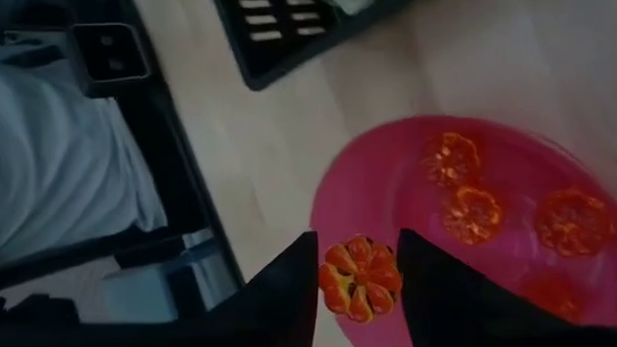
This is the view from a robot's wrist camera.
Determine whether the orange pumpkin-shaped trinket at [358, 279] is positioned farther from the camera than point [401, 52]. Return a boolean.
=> False
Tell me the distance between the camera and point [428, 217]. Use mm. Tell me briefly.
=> Looks like 146 mm.
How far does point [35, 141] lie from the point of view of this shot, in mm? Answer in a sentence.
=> Its depth is about 528 mm.
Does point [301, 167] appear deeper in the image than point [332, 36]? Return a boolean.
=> True
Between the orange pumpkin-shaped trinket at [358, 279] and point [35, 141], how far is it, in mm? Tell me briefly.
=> Approximately 583 mm.
